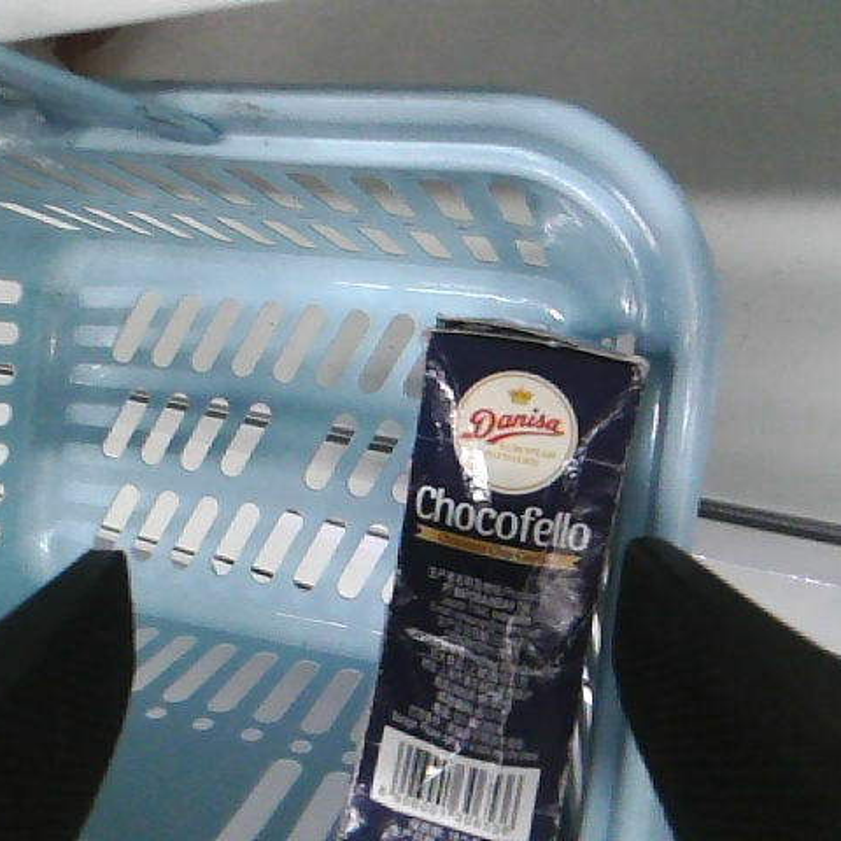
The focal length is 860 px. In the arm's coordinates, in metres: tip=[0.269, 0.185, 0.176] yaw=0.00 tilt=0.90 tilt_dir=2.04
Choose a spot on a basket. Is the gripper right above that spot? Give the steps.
Basket: at (249, 195)
Going straight down, the gripper lands at: (491, 646)
Gap right in the image: about -0.064 m
Gap up in the image: about 0.120 m
Image right, in the arm's axes = (cos(yaw), sin(yaw)) = (cos(0.00), sin(0.00)) = (1.000, 0.000)
Image up, in the arm's axes = (-sin(yaw), cos(yaw)) = (0.000, 1.000)
Move = gap right * image right + gap up * image up = -0.064 * (1.000, 0.000) + 0.120 * (0.000, 1.000) = (-0.064, 0.120) m
New position = tip + move = (0.269, 0.185) + (-0.064, 0.120) = (0.205, 0.305) m
Length of the move = sqrt((-0.064)^2 + 0.120^2) = 0.136 m
Lined up (within 0.02 m)? 0.136 >= 0.02, so no
